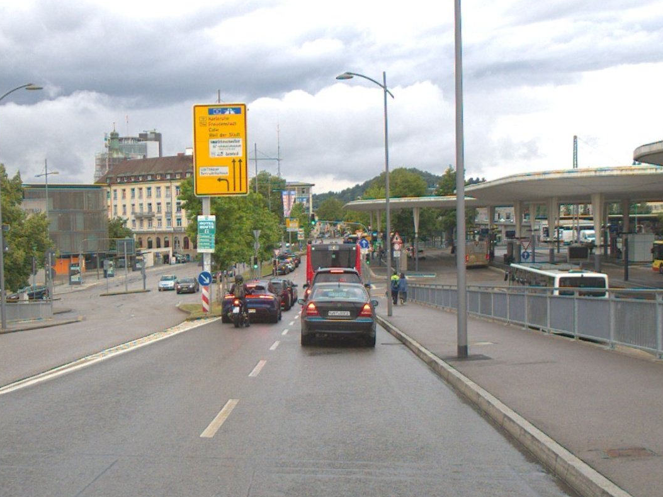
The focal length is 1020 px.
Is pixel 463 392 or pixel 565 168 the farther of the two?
pixel 565 168

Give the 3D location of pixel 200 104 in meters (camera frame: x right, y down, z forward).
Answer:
(-5.57, -5.82, 42.96)

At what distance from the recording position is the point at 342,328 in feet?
73.3

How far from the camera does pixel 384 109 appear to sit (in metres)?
37.8

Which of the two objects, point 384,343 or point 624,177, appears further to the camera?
point 624,177

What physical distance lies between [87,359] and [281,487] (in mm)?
11726

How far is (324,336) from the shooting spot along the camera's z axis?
2297 centimetres

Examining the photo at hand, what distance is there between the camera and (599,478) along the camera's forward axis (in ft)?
24.2

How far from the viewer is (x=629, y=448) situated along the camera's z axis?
8.43 meters

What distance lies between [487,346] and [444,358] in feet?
8.00

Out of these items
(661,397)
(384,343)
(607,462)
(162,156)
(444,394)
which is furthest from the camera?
(162,156)

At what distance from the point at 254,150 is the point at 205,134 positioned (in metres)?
2.17

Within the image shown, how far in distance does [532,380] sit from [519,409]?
101 inches

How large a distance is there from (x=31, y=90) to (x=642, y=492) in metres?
33.2

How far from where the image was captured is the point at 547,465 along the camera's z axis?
863 cm

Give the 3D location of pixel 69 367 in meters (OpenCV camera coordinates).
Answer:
(-4.43, 1.91, 16.85)

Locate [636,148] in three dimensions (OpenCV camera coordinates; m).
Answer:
(9.89, -3.07, 34.36)

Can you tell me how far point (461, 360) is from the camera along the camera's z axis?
17.0m

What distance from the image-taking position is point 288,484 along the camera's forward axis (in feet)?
24.5

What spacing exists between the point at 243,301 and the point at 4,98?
12.6 meters

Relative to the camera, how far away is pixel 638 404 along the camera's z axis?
418 inches

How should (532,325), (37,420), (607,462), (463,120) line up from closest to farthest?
(607,462) < (37,420) < (463,120) < (532,325)

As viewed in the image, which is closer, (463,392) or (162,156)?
(463,392)
